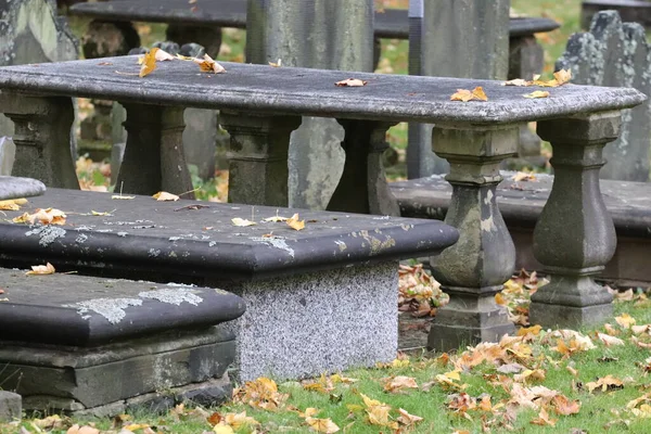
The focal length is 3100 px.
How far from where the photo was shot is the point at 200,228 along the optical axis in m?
12.0

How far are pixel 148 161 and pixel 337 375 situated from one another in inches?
200

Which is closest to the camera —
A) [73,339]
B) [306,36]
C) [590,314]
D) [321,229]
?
[73,339]

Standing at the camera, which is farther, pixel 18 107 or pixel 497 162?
pixel 18 107

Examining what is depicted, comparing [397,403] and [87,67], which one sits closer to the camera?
[397,403]

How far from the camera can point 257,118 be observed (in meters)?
14.5

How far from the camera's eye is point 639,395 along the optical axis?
38.2 feet

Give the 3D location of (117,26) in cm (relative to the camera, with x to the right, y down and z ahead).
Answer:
(-176, -161, 2618)

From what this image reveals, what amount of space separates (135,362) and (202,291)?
1.96ft

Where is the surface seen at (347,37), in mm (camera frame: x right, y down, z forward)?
(133, -1073, 18510)

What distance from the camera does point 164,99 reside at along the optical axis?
1421 centimetres

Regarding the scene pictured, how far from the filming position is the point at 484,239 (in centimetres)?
1325

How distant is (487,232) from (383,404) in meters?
2.39

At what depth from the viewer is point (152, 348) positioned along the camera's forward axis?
10451mm

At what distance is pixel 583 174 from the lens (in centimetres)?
1418

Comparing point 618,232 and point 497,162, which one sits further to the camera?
point 618,232

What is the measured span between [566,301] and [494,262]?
118cm

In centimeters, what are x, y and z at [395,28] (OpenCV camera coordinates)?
(55, -148, 2431)

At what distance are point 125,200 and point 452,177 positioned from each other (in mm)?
1421

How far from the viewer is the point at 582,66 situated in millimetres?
20480

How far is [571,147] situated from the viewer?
14136 mm

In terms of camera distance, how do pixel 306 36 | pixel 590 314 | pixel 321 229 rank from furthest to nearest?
pixel 306 36
pixel 590 314
pixel 321 229

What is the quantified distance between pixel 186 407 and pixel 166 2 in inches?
612
